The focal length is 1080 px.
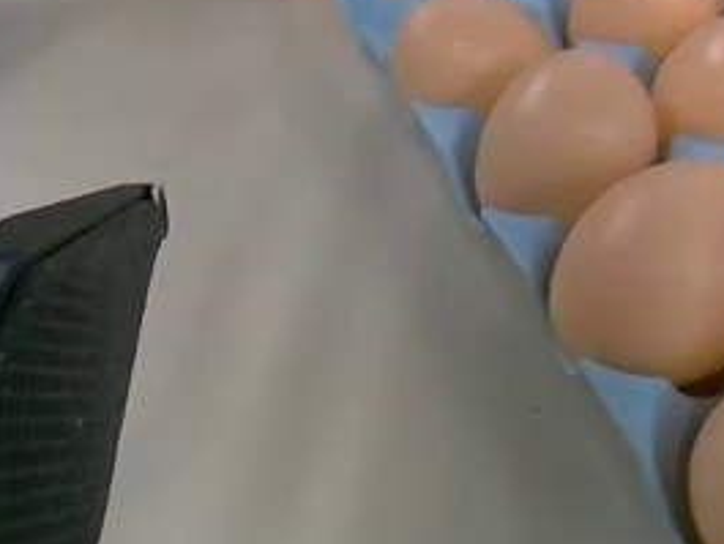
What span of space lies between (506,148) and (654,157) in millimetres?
35

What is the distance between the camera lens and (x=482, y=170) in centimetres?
25.0

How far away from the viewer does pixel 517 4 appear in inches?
11.89

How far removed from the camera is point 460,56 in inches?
10.72

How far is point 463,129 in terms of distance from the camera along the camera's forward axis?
26.1cm

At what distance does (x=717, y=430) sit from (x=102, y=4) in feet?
0.979

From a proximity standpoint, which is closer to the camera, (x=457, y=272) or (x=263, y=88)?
(x=457, y=272)

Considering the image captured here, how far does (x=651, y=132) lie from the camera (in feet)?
0.794

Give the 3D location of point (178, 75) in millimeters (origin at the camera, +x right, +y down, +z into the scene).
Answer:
(-60, -65, 358)

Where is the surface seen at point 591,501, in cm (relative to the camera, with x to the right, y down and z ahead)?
(4.5, 4.5, 21.6)

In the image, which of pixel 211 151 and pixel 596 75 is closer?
pixel 596 75

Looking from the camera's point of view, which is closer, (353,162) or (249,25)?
(353,162)

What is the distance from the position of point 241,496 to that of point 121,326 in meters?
0.141

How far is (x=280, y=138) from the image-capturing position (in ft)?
1.061

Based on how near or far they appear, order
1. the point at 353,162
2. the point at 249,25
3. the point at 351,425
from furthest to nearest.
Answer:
1. the point at 249,25
2. the point at 353,162
3. the point at 351,425

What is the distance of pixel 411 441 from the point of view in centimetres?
23.3

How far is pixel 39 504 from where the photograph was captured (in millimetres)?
78

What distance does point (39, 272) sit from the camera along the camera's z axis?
78 millimetres

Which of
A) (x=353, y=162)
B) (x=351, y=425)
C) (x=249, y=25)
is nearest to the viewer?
(x=351, y=425)

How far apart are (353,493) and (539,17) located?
14.7cm

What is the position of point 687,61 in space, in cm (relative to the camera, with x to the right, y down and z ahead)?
(7.9, -5.1, 25.1)

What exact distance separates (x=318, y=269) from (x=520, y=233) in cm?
6.7
